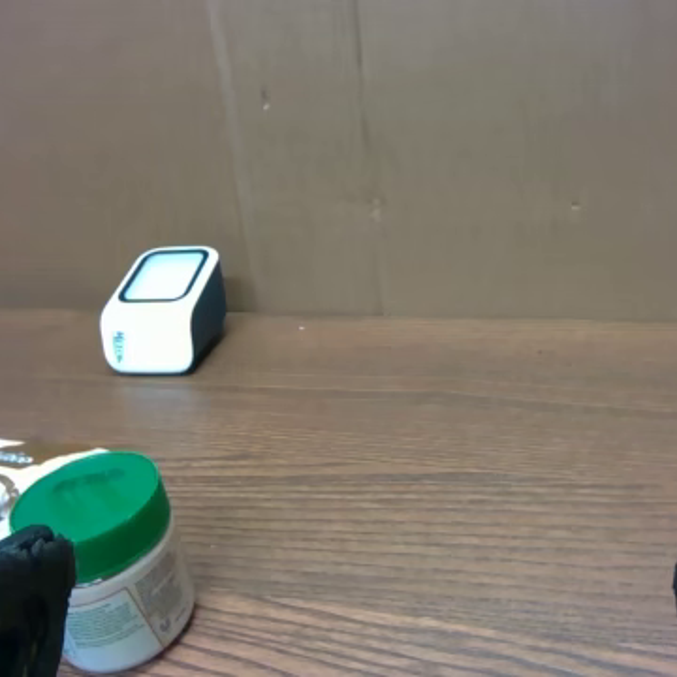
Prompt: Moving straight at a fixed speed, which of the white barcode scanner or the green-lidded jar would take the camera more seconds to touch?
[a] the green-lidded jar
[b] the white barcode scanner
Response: [b] the white barcode scanner

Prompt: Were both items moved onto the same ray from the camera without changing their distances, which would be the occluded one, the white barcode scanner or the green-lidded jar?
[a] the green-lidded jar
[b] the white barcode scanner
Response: [b] the white barcode scanner

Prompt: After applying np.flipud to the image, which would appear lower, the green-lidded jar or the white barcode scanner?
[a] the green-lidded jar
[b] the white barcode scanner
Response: [b] the white barcode scanner

